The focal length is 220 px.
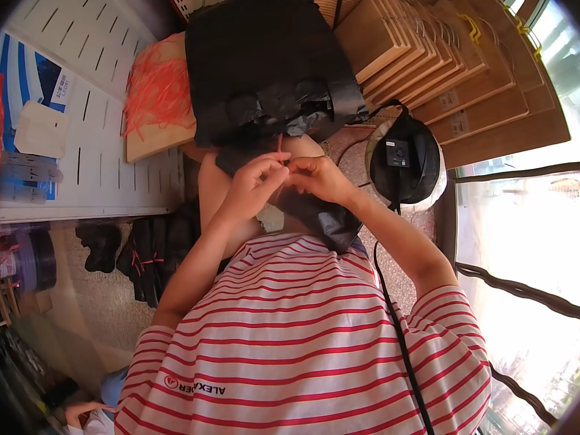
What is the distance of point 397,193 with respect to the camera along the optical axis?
0.58 metres

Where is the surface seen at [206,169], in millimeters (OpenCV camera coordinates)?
(-184, -105, 460)

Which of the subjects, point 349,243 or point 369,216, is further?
point 349,243

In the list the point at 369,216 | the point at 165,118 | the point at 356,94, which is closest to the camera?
the point at 369,216

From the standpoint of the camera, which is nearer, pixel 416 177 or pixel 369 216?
pixel 369 216

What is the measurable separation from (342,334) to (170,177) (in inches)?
33.99

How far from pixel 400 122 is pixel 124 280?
56.50 inches

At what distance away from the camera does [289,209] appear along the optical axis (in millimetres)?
425

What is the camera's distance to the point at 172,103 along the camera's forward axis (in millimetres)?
448

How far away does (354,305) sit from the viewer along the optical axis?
0.22m

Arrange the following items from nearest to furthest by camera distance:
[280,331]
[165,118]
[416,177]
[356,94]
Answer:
[280,331], [356,94], [165,118], [416,177]

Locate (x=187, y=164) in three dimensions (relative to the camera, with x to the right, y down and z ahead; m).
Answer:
(-0.480, -0.249, 0.952)

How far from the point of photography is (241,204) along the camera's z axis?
1.070ft

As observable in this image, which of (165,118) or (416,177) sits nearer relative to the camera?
(165,118)

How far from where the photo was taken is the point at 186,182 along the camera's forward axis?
0.95 metres

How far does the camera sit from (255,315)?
0.736 feet

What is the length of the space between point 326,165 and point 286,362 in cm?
29.8

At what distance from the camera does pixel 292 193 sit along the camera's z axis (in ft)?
1.38

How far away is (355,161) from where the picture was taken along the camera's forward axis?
924mm

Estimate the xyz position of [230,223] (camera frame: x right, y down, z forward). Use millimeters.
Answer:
(-90, 10, 330)

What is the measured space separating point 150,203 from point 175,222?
149 millimetres

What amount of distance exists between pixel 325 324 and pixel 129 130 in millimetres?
648

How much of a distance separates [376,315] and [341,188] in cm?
22.5
